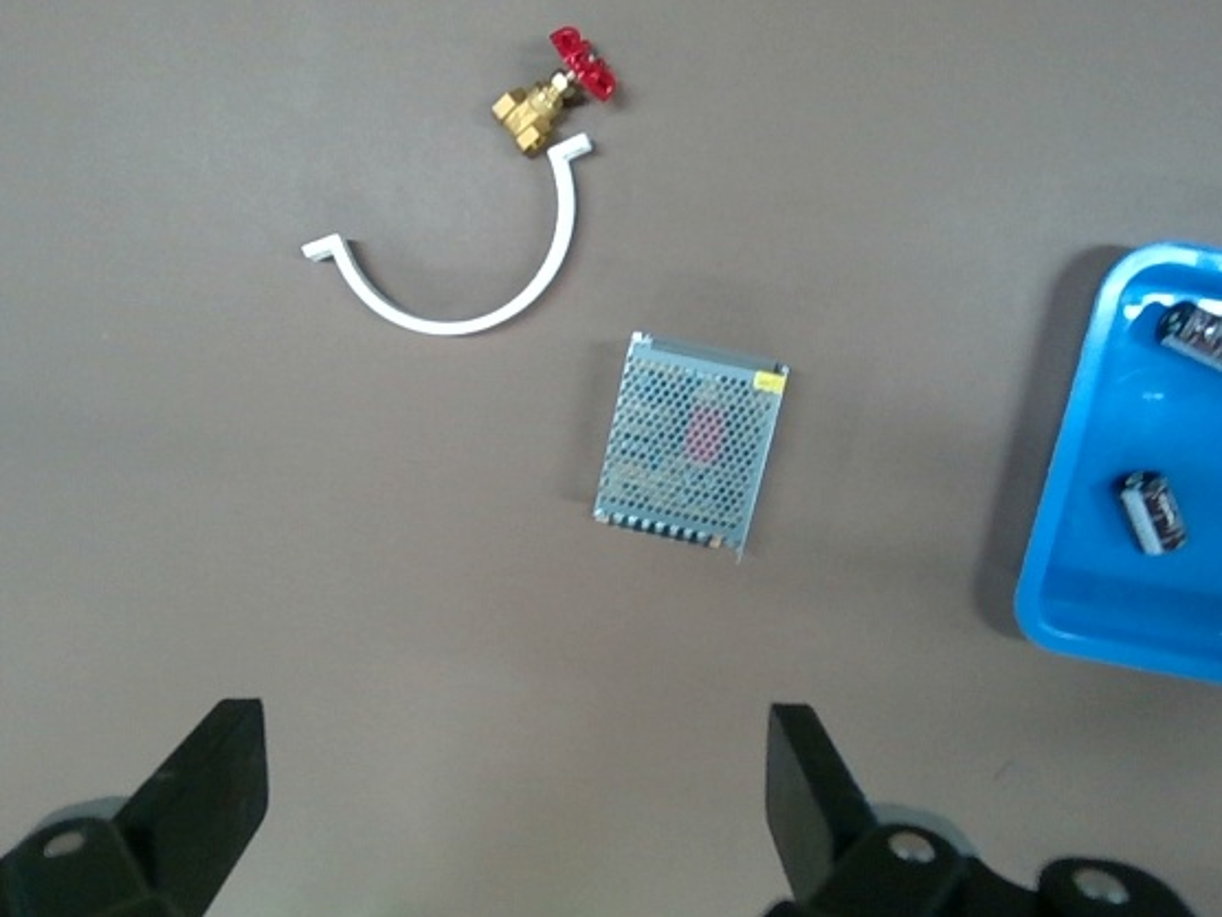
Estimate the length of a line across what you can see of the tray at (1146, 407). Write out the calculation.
Physical span ≈ 26.3 cm
Opposite edges: (1140, 251), (1140, 667)
Span in pixels = 667 - 251 = 416 px
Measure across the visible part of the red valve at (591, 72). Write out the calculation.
Physical span ≈ 4.7 cm
Opposite edges: (557, 32), (610, 94)
Span in pixels = √((610 - 557)² + (94 - 32)²) = 82 px
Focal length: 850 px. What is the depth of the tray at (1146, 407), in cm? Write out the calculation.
Depth = focal length · physical span / span in pixels = 850 · 26.3 / 416 = 53.7 cm
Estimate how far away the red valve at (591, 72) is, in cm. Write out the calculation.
Depth = focal length · physical span / span in pixels = 850 · 4.7 / 82 = 48.7 cm
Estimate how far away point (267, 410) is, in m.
0.598
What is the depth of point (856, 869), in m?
0.101
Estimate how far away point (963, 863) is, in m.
0.102
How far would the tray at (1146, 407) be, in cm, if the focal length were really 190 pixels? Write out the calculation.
Depth = focal length · physical span / span in pixels = 190 · 26.3 / 416 = 12.0 cm
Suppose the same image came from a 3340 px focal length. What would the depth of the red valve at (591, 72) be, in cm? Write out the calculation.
Depth = focal length · physical span / span in pixels = 3340 · 4.7 / 82 = 191.4 cm
